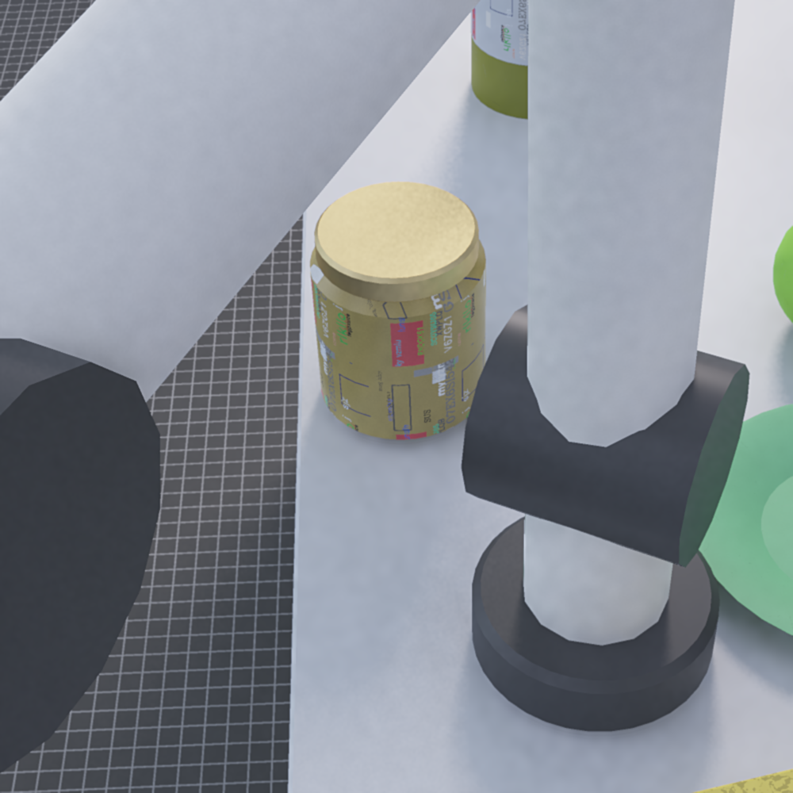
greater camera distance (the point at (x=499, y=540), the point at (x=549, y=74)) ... the point at (x=499, y=540)
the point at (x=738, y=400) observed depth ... 0.631 m
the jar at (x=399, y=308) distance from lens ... 0.762 m
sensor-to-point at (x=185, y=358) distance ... 1.967 m
